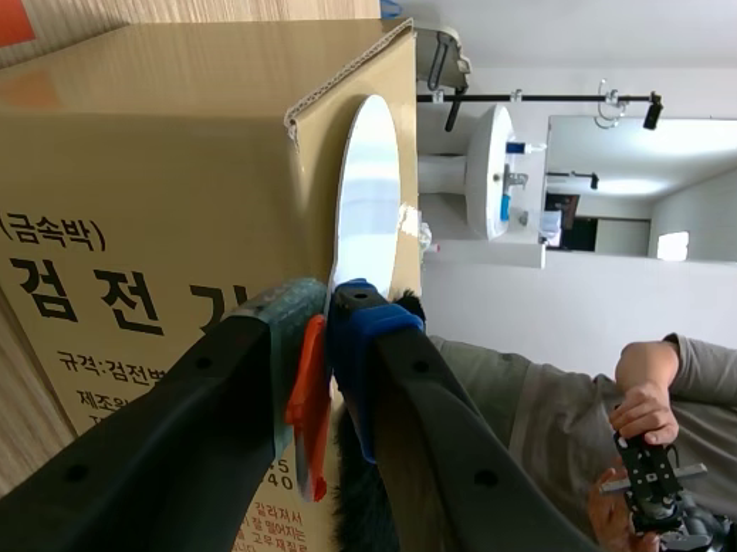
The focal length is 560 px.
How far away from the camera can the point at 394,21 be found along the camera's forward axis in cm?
17.9

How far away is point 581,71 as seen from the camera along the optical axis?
2.28 meters

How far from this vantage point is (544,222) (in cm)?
239.4

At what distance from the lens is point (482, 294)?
248.3cm

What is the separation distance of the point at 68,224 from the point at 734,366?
3.261 feet

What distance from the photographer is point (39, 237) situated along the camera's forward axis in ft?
0.46

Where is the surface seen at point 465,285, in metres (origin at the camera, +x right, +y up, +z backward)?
(0.437, -0.045, -2.507)

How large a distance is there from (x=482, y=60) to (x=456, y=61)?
0.33 meters

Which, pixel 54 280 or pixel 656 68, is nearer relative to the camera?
pixel 54 280

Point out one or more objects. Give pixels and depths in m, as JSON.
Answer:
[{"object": "disc", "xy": [369, 188], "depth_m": 0.139}, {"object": "box", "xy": [132, 159], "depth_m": 0.116}, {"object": "thin orange strip", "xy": [308, 406], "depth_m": 0.099}]

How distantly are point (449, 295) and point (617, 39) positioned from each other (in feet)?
4.01

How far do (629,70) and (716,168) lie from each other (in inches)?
23.67

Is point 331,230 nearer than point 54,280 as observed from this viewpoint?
Yes

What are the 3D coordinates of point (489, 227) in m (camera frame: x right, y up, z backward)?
(0.477, 0.190, -2.188)

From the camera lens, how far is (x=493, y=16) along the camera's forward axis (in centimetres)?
195.7

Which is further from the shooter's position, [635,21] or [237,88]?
[635,21]

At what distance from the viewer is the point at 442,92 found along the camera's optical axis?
1.81 meters

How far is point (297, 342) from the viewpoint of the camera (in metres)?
0.11
